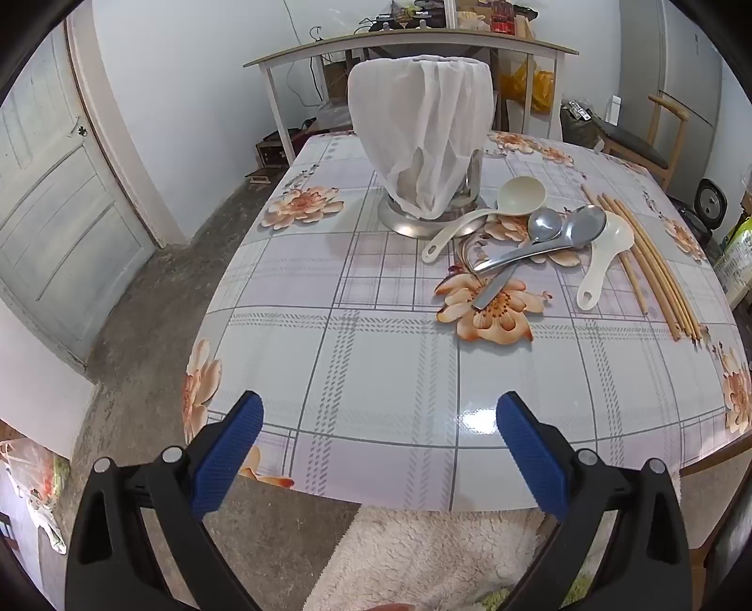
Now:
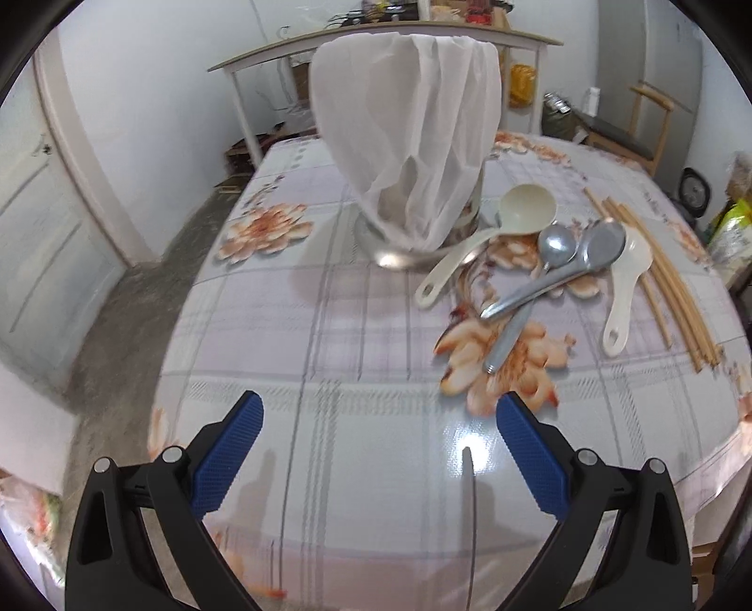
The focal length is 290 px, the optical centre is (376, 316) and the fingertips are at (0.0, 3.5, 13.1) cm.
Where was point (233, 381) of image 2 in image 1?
[273, 312]
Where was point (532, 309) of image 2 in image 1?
[516, 269]
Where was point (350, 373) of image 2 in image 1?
[368, 305]
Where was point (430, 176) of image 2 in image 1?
[433, 163]
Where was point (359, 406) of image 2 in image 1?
[373, 328]
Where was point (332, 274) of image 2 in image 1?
[358, 238]
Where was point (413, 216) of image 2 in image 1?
[422, 194]
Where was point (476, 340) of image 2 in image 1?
[468, 288]
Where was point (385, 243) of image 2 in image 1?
[402, 216]
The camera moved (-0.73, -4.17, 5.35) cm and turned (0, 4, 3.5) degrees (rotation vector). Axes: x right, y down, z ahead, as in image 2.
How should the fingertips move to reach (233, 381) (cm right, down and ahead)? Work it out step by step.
Match in image 1: (273, 312)
Lens distortion: too large to triangulate
Depth by eye: about 17.3 cm
Right of the camera: about -9.5 cm
Down from the camera: about 4.4 cm
From the fingertips = (right, down, depth) - fingertips = (-9.5, 4.4, 17.3) - (0.0, 3.5, 13.1) = (-9.5, 0.9, 4.2) cm
Between the fingers? no
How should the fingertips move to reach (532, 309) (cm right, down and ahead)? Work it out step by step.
Match in image 1: (516, 269)
Lens distortion: too large to triangulate
Depth by eye: about 18.4 cm
Right of the camera: about 11.1 cm
Down from the camera: about -0.5 cm
From the fingertips = (right, down, depth) - fingertips = (11.1, -0.5, 18.4) - (0.0, 3.5, 13.1) = (11.1, -4.0, 5.3) cm
Between the fingers? no
